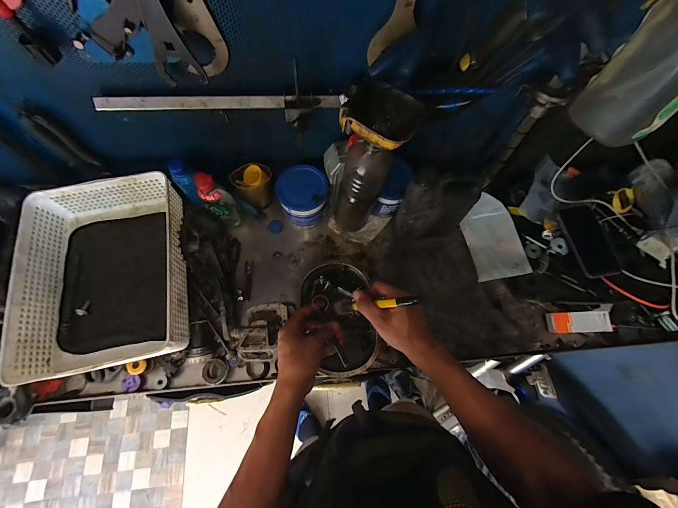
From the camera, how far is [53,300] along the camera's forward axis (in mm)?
523

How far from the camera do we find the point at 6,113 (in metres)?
0.450

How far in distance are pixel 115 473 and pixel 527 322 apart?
157.7cm

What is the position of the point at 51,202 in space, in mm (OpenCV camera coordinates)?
(-532, -96, 539)

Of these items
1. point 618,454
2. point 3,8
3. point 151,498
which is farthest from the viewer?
point 151,498

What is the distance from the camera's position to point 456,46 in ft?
1.311

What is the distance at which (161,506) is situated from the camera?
3.716ft

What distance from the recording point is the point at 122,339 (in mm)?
522

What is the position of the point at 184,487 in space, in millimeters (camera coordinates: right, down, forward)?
(-612, 930, 1158)

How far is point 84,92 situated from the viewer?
42.9 centimetres

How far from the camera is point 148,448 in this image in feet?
3.930

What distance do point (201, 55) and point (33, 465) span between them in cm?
168.1

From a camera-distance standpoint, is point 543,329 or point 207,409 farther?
point 207,409

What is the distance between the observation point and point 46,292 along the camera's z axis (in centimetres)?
51.5

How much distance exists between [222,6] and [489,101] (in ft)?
1.449

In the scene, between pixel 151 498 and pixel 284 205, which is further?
pixel 151 498

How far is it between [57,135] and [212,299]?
36.8 cm

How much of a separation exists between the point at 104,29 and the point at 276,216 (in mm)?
401

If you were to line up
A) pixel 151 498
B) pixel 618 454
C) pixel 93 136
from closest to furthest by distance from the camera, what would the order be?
pixel 93 136, pixel 618 454, pixel 151 498

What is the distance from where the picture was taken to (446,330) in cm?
58.3

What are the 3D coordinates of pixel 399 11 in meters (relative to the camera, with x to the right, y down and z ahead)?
(0.075, -0.303, 0.364)

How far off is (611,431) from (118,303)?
1296 mm

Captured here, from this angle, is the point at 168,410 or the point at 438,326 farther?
the point at 168,410
